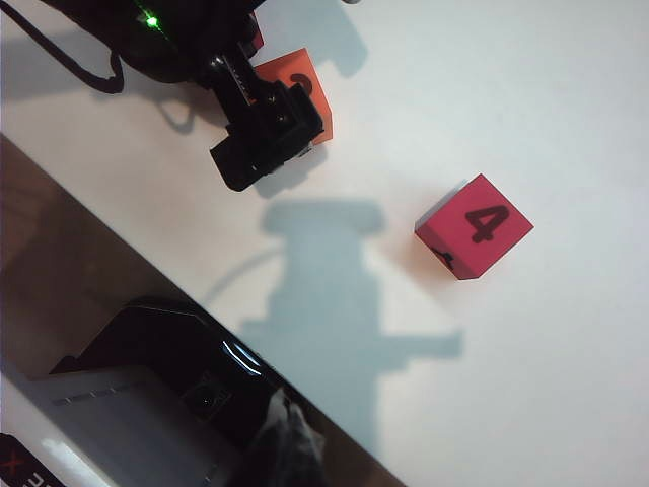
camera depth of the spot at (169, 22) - 191 millimetres
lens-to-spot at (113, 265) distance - 1100 millimetres
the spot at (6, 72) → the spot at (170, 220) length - 187 millimetres
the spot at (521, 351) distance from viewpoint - 344 millimetres
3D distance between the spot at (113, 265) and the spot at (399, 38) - 951 millimetres
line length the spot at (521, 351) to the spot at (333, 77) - 256 millimetres
